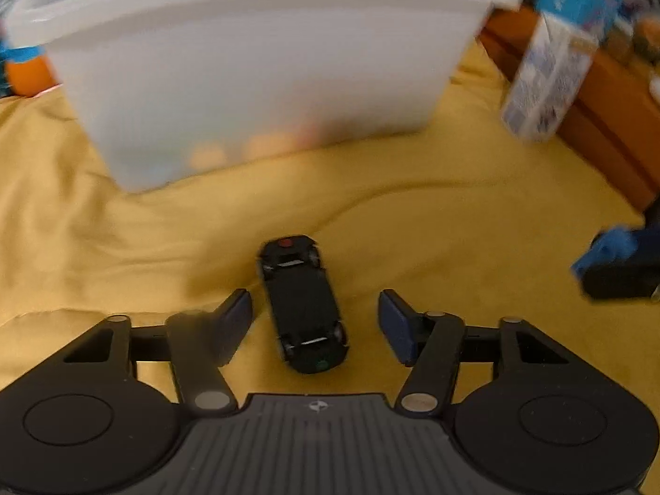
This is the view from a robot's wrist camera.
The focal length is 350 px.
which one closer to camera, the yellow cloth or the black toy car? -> the black toy car
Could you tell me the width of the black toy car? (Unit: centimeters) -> approx. 2.8 cm
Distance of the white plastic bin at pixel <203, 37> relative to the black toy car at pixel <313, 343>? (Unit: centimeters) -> approx. 13.5 cm
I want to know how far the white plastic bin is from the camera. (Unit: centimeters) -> approx. 12.7 cm
